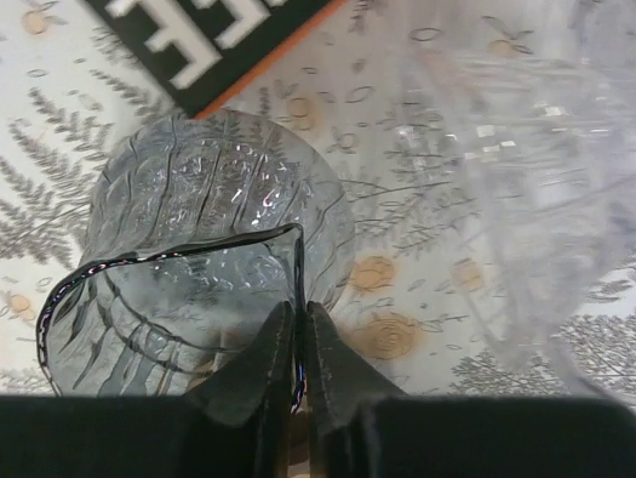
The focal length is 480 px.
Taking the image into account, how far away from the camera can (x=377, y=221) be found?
8.43 inches

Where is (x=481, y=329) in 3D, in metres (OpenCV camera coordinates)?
(0.082, 0.045, 0.239)

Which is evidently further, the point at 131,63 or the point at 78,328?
the point at 131,63

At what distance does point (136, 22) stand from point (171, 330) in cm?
9.4

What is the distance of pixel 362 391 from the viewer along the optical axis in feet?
0.260

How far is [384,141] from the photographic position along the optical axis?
0.198m

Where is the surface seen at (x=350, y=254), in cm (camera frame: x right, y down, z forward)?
(1.5, 0.7, 21.7)

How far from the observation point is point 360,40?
0.181 m

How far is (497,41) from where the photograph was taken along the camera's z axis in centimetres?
18.0

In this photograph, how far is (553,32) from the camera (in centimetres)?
17.8

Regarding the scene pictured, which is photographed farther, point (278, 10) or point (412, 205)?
point (412, 205)

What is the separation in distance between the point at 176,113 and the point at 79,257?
90 millimetres

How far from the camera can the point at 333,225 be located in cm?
19.8

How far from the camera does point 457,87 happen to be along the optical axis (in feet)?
0.615

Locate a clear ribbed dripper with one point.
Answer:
[202,237]

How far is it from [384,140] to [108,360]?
133mm

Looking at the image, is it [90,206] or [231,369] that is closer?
[231,369]

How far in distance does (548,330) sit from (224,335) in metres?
0.166
